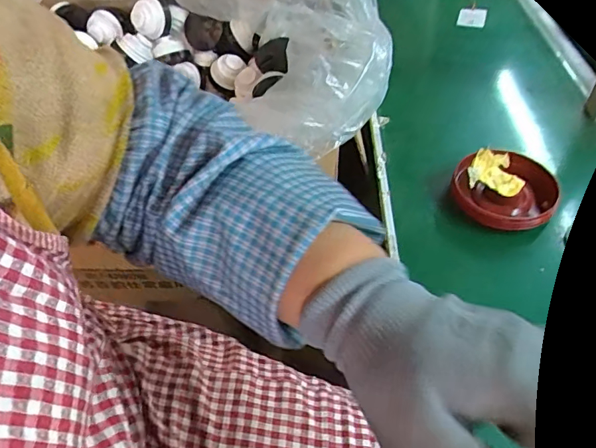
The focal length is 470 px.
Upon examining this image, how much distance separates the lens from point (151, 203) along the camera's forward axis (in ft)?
0.878

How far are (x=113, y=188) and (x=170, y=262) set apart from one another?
0.180 feet

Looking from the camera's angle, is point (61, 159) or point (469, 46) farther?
point (469, 46)

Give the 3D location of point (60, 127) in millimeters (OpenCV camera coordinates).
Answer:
(-114, -46, 227)

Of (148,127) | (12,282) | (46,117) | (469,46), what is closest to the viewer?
(12,282)

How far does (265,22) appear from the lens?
2.933 ft

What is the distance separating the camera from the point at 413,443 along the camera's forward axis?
0.587ft

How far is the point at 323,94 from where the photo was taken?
581mm

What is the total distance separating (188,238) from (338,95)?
1.228ft

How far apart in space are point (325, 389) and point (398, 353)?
22.3 cm

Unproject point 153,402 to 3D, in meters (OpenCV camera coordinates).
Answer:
(-0.109, 0.135, 0.357)

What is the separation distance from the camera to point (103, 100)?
25.0cm

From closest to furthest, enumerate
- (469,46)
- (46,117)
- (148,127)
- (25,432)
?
(25,432) < (46,117) < (148,127) < (469,46)

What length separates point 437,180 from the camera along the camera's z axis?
2.111 feet

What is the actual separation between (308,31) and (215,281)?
66.7 cm

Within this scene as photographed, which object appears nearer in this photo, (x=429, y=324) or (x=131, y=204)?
(x=429, y=324)

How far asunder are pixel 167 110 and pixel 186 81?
3.0 cm

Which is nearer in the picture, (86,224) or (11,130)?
(11,130)

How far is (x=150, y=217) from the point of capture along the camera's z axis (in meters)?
0.270

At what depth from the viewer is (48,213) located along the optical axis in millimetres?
247

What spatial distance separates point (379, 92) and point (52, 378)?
0.544m

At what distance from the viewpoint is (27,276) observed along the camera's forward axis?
204 millimetres

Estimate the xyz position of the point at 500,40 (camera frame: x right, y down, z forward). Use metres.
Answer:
(0.427, -0.388, 0.998)
